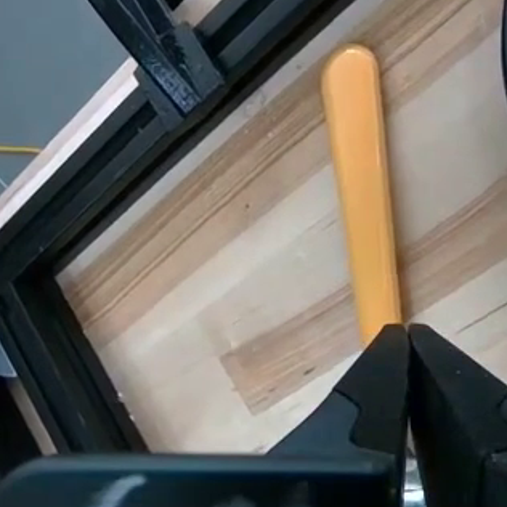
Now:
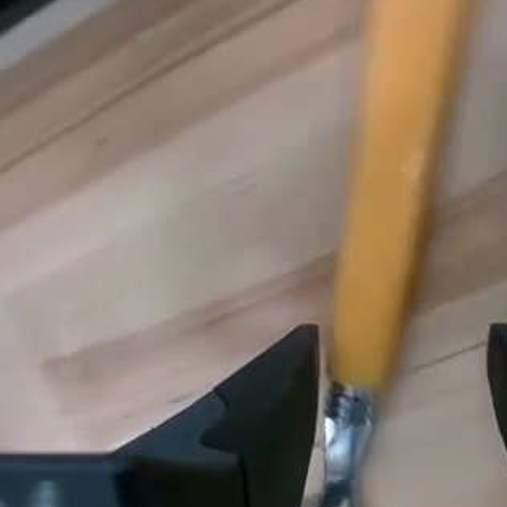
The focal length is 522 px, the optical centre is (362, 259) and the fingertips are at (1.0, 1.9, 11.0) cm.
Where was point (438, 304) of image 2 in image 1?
[470, 279]
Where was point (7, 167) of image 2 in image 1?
[194, 231]
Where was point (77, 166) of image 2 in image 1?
[234, 222]
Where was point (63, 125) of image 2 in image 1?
[225, 199]
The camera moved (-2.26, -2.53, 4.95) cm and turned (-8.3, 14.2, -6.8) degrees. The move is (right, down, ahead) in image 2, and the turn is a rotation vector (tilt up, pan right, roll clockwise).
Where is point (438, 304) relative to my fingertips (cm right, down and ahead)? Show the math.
In image 1: (470, 279)
Lens distortion: small
With the camera's turn undone = (470, 279) rotated by (8.3, -14.2, 6.8) degrees = (341, 208)
Parallax in x = 341 - 438 = -97 px
Pixels from centre = 341 - 362 = -21 px
Depth = (focal length * move right - pixels from centre * move ahead) / parallax = (522 * (-2.26) - (-21) * 4.95) / (-97) = (-1179.72 - (-103.95)) / (-97) = -1075.77 / (-97) = 11.1 cm
Right of the camera = (x - centre x) * depth / focal length = (438 - 362) * 11.1 / 522 = 1.6 cm
Down from the camera = (y - centre y) * depth / focal length = (304 - 259) * 11.1 / 522 = 1.0 cm
From the fingertips = (right, down, depth) - fingertips = (1.6, 1.0, 11.1) - (1.0, 1.9, 11.0) = (0.6, -0.9, 0.1) cm
Between the fingers? yes
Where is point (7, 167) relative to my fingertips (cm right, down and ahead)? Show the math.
In image 1: (194, 231)
Lens distortion: small
With the camera's turn undone = (194, 231) rotated by (8.3, -14.2, 6.8) degrees = (40, 114)
Parallax in y = 114 - 167 = -53 px
Pixels from centre = 114 - 259 = -145 px
Depth = (focal length * move down - pixels from centre * move ahead) / parallax = (522 * (-2.53) - (-145) * 4.95) / (-53) = (-1320.66 - (-717.75)) / (-53) = -602.91 / (-53) = 11.4 cm
Right of the camera = (x - centre x) * depth / focal length = (7 - 362) * 11.4 / 522 = -7.8 cm
Down from the camera = (y - centre y) * depth / focal length = (167 - 259) * 11.4 / 522 = -2.0 cm
From the fingertips = (right, down, depth) - fingertips = (-7.8, -2.0, 11.4) - (1.0, 1.9, 11.0) = (-8.8, -3.9, 0.4) cm
Between the fingers? no
